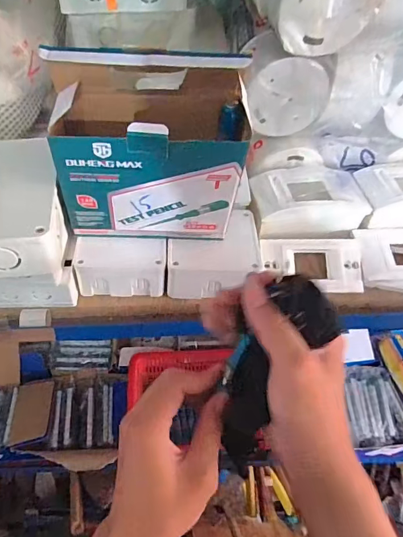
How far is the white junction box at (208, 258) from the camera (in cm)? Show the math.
Edge pixels: (166, 280), (258, 238)
Real size ≈ 11.8 cm
Size in the image = sqrt((258 - 166)^2 + (280 - 238)^2) = 101 px
Focal length ≈ 410 px
Depth = focal length * real size / size in the image = 410 * 11.8 / 101 = 47.9 cm
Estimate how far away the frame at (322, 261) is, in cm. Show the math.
Edge pixels: (262, 266), (361, 266)
Real size ≈ 11.5 cm
Size in the image = 361 - 262 = 99 px
Depth = focal length * real size / size in the image = 410 * 11.5 / 99 = 47.6 cm
